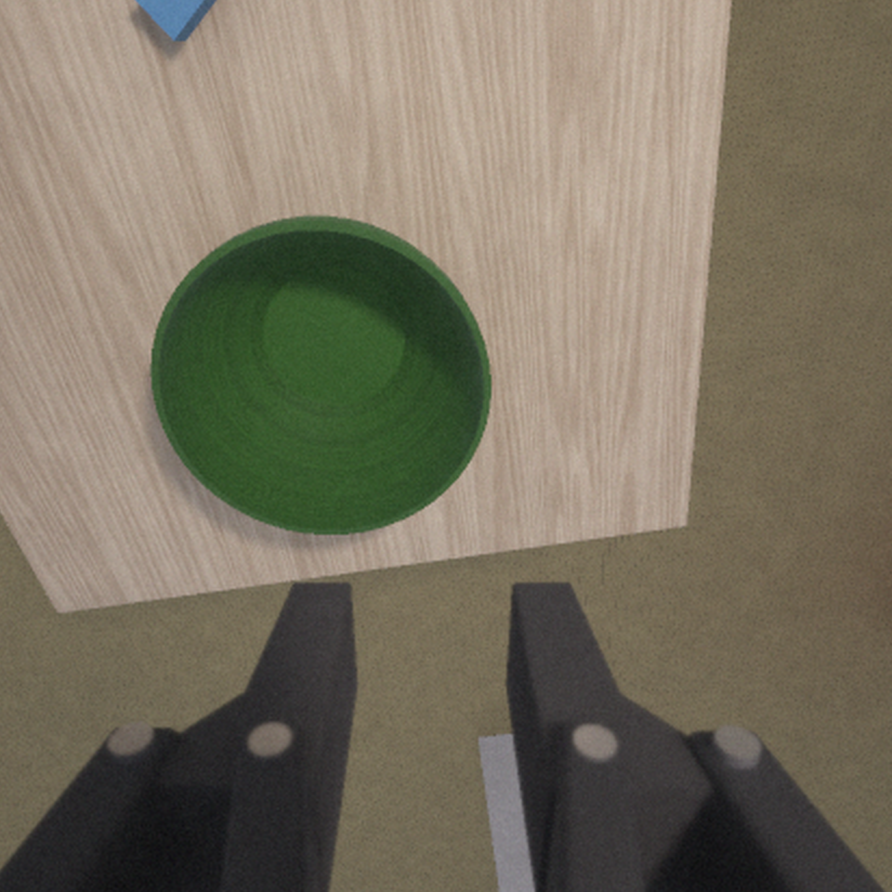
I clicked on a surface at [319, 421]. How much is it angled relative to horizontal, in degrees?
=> 49
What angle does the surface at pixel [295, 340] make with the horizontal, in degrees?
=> 0
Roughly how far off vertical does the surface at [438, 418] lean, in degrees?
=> 24
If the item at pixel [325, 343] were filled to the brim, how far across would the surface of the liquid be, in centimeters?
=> 19.1
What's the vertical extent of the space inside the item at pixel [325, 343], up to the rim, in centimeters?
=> 10.3
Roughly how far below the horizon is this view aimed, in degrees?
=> 61
